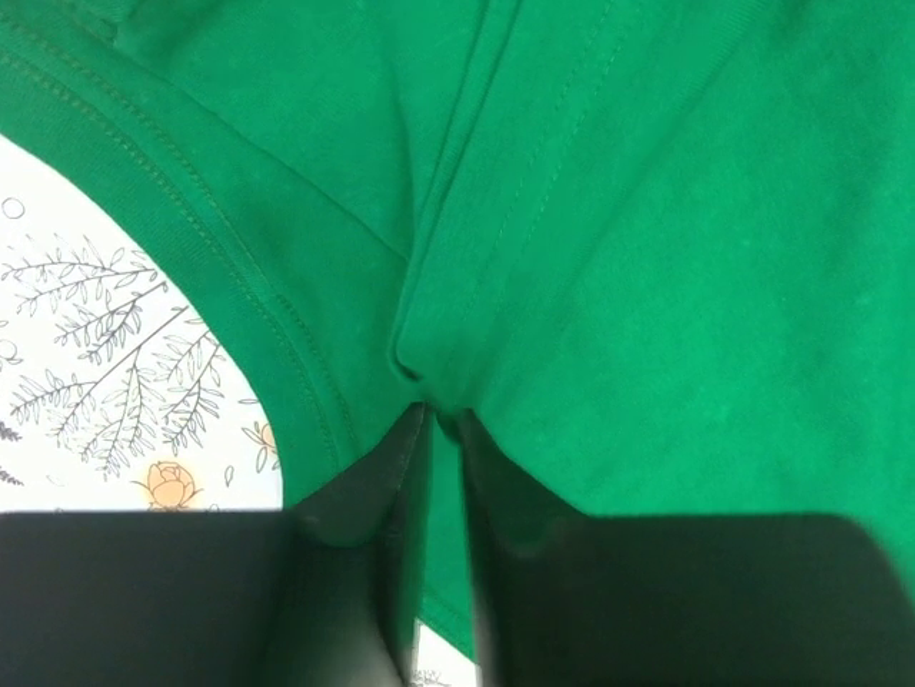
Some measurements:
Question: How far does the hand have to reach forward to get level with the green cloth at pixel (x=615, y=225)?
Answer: 1.5 inches

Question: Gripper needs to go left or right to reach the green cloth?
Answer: right

